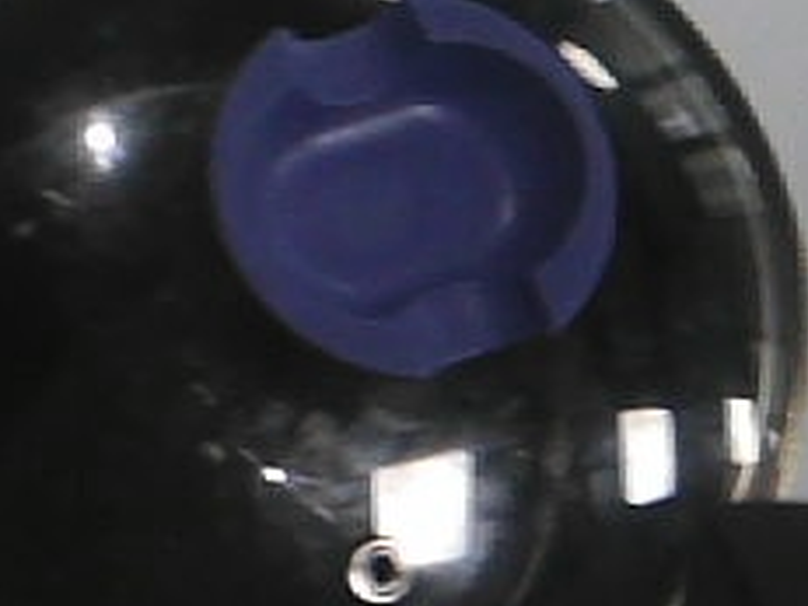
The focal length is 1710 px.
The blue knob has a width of 2.4 inches.
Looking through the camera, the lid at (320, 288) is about 9.7 inches away.
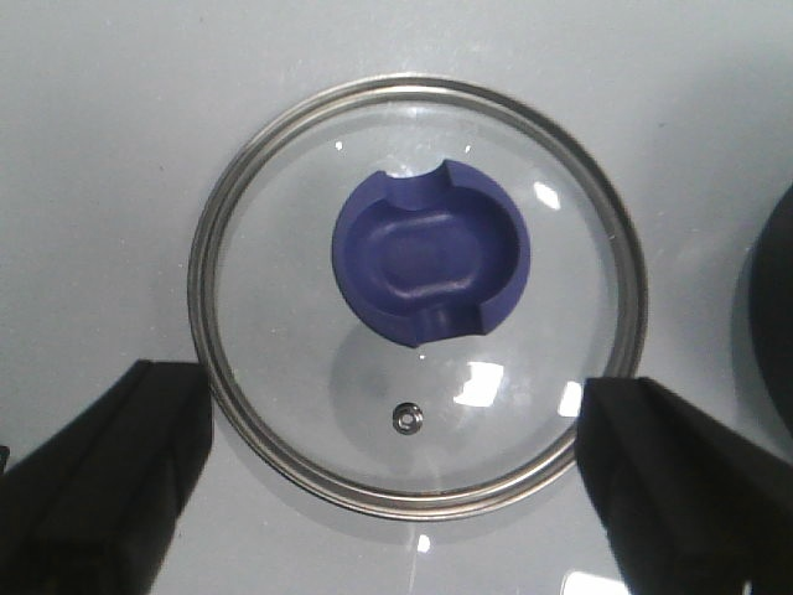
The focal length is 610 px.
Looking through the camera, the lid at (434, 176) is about 7.7 inches away.
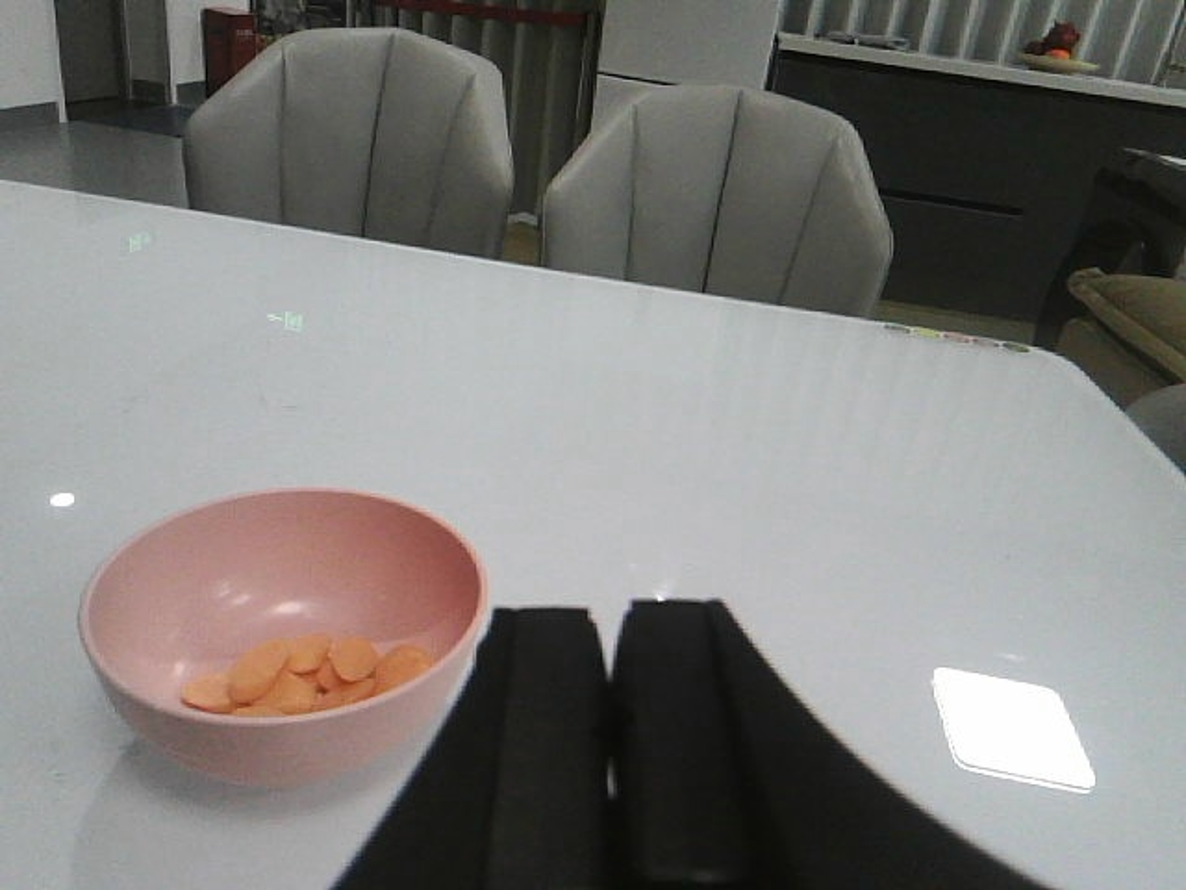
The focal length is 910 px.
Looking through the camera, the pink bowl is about 14.5 inches away.
